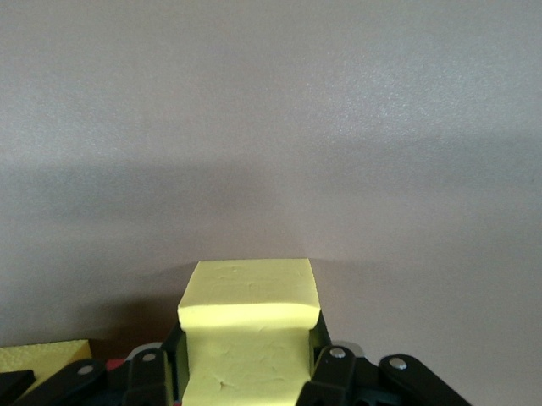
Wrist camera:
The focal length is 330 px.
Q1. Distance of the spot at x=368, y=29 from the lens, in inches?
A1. 6.7 inches

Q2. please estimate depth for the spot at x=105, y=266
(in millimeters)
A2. 187 millimeters

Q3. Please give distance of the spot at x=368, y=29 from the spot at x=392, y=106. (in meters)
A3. 0.042 meters

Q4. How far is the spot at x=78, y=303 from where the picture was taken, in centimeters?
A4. 19.0 centimeters

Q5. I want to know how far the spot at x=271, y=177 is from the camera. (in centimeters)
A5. 18.1 centimeters

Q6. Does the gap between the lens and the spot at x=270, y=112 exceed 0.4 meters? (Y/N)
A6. N

